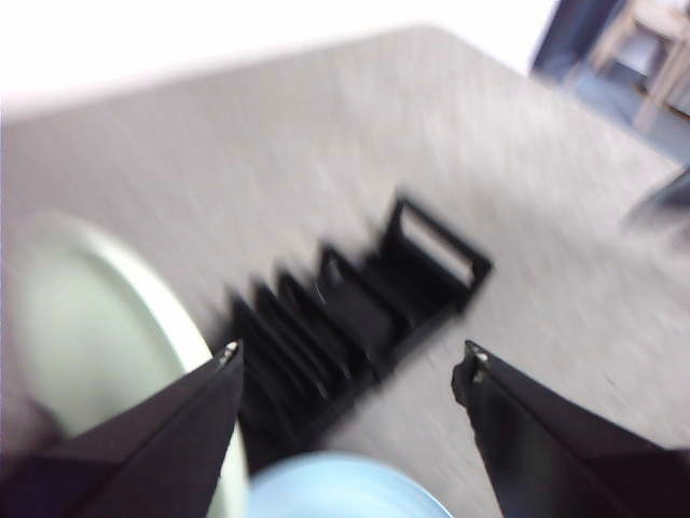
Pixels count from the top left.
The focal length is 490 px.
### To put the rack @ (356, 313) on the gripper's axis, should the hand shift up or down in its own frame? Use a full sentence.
To aim directly at the rack @ (356, 313), the end effector must shift, in its own frame, down.

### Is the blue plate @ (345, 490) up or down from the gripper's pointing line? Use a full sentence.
For pointing at the blue plate @ (345, 490), the required vertical shift in the gripper frame is down.

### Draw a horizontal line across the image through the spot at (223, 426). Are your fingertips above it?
Yes.

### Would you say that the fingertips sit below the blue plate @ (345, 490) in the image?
No.

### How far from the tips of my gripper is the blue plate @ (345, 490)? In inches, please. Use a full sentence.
From the end effector fingertips to the blue plate @ (345, 490) it is 10.5 in.

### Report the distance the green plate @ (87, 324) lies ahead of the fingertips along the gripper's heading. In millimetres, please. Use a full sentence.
The along-axis distance from the fingertips to the green plate @ (87, 324) works out to 153 mm.

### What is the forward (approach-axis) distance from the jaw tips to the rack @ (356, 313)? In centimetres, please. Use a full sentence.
Moving straight along its axis, the tool tip reaches the level of the rack @ (356, 313) after 27.9 cm.

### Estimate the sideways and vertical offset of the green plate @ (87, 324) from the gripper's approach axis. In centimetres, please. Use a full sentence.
To line the gripper up with the green plate @ (87, 324) in its own frame, it should move 16.2 cm to the left and 7.0 cm down.

